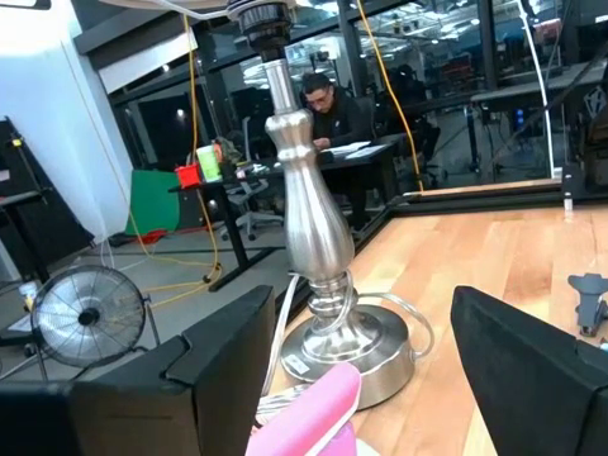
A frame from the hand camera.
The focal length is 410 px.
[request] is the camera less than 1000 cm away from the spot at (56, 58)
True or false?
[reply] True
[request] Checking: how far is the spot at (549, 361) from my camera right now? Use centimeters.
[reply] 6.4 cm
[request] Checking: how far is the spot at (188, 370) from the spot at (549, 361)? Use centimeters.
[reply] 5.8 cm
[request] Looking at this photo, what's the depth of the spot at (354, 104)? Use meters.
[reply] 2.796 m
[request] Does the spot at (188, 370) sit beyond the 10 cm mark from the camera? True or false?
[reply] False
